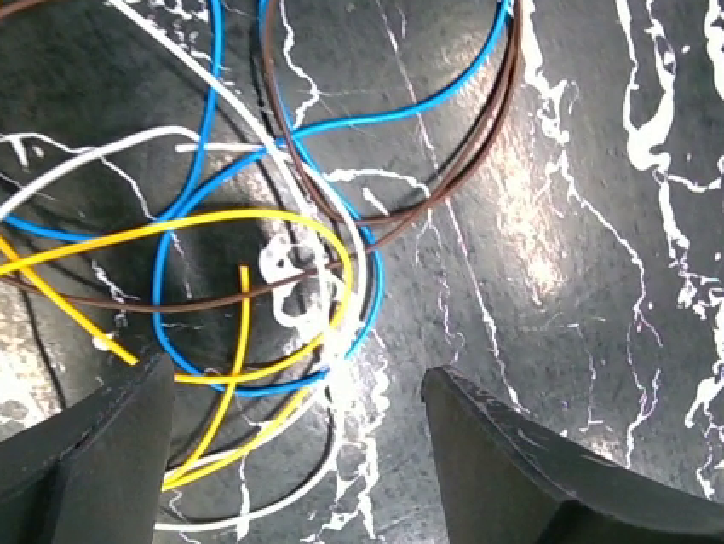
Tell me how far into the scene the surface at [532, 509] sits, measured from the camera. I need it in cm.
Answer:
8.6 cm.
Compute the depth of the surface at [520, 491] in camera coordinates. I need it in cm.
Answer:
9.1 cm.
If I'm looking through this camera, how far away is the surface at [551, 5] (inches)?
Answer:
8.4 in.
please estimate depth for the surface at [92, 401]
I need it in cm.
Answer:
10.6 cm.
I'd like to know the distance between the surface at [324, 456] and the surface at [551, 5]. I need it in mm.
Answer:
159 mm.
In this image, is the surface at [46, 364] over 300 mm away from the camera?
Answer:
No.
